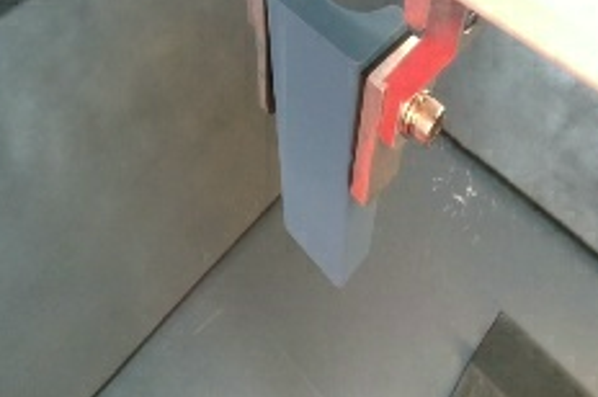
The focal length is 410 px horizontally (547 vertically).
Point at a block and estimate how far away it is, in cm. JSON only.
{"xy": [320, 50], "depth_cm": 11.8}
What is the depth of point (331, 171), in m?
0.146
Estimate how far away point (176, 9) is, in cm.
33.7
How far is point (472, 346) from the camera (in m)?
0.345
